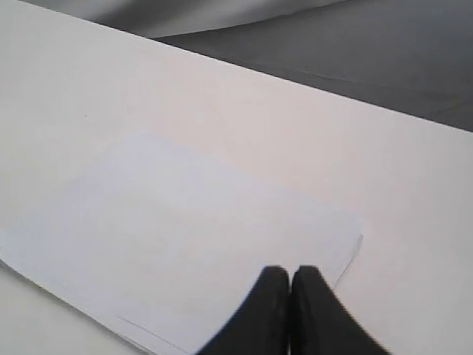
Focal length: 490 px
Along the gripper's pointing direction, would the paper @ (x=164, y=234) lie beyond a 0.7 m advance?
No.
Relative to the hand, does the paper @ (x=164, y=234) fall on the left or right? Reply in plain English.
Confirmed: left.
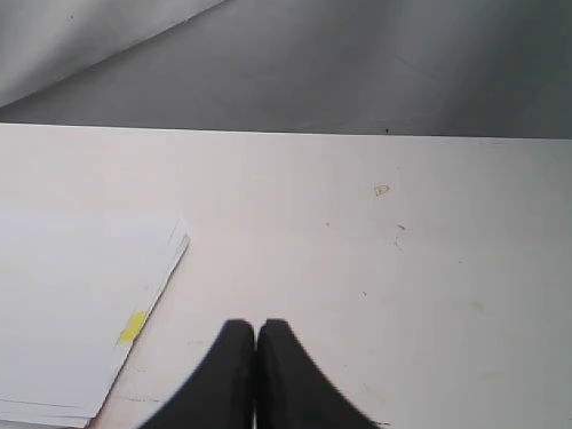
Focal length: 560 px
Along the gripper's pointing direction, would the paper @ (x=14, y=307) lie beyond a 0.5 m advance?
No.
Relative to the hand, does the paper @ (x=14, y=307) fall on the left or right? Reply in plain English.
Confirmed: left.
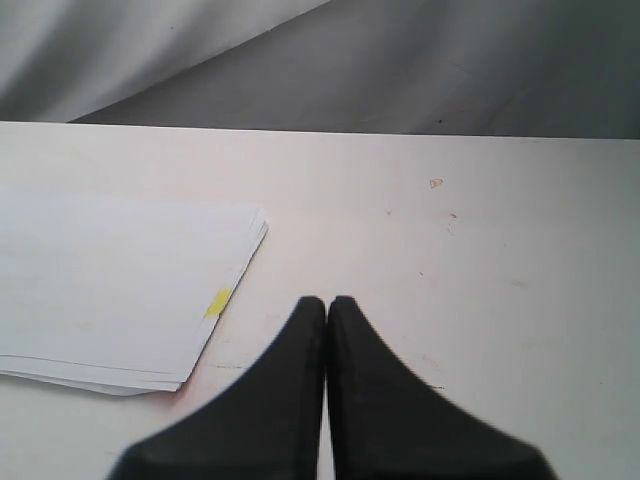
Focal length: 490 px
Along the gripper's pointing direction, would the paper @ (x=111, y=281) lie beyond a 0.2 m advance?
Yes.
Relative to the hand, does the paper @ (x=111, y=281) fall on the left or right? Reply in plain English.
Confirmed: left.
